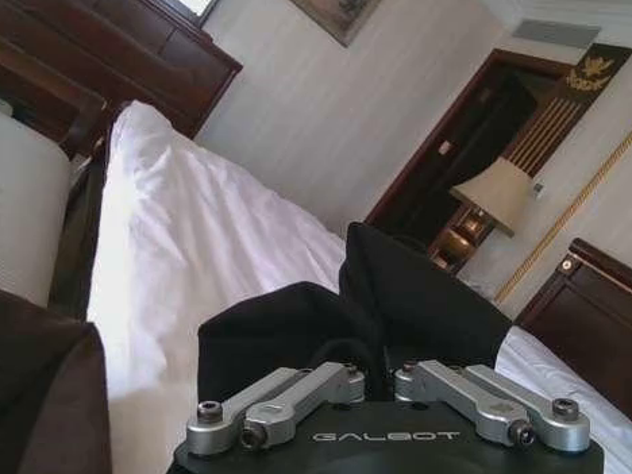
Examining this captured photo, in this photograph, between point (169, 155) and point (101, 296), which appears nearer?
point (101, 296)

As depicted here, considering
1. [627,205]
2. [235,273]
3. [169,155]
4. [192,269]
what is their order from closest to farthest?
[192,269] < [235,273] < [169,155] < [627,205]

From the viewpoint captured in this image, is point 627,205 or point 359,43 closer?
point 627,205

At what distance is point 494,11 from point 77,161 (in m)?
3.393

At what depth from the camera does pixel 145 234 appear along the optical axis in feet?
2.460

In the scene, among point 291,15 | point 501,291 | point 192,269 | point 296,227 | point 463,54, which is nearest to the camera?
point 192,269

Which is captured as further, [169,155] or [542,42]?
[542,42]

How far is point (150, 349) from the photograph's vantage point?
0.503 metres

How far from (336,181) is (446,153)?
867 millimetres

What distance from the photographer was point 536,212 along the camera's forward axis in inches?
115.95

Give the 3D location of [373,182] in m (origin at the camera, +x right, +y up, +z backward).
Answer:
(0.447, 0.419, -4.133)

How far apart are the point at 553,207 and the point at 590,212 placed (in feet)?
0.753

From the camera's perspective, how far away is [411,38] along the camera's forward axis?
3731 millimetres

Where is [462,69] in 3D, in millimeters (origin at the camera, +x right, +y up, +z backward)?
(1102, 1260, -3952)

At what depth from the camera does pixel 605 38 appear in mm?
3133

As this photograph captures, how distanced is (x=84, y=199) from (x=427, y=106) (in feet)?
10.415

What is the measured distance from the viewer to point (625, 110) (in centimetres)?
278.8

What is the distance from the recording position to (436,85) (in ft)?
12.946

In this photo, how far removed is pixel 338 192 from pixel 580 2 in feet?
6.815

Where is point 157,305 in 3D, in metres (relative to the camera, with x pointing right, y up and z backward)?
(-0.169, -0.074, -0.579)

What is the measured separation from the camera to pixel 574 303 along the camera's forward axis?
2.494 meters

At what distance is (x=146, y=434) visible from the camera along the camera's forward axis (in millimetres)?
407

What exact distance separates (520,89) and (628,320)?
224.0 centimetres
